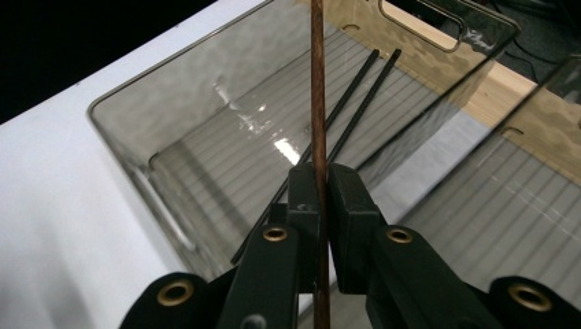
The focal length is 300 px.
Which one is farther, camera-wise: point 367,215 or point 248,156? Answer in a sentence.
Seen from the camera, of point 367,215 and point 248,156 the further one is point 248,156.
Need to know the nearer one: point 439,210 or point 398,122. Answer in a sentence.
Between point 439,210 and point 398,122, the lens is nearest to point 439,210.
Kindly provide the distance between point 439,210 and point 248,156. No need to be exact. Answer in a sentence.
Point 439,210 and point 248,156 sit about 156 mm from each other.
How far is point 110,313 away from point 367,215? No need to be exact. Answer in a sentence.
The 3D distance between point 110,313 and point 367,215 comes to 221 mm.
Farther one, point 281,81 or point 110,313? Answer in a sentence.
When point 281,81 and point 110,313 are compared by camera distance, the farther is point 281,81.
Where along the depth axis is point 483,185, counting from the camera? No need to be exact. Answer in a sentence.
From where the picture was taken, point 483,185 is about 227 mm away.
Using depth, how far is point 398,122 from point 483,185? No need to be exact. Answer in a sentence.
Between point 398,122 and point 483,185, the distance is 82 mm.
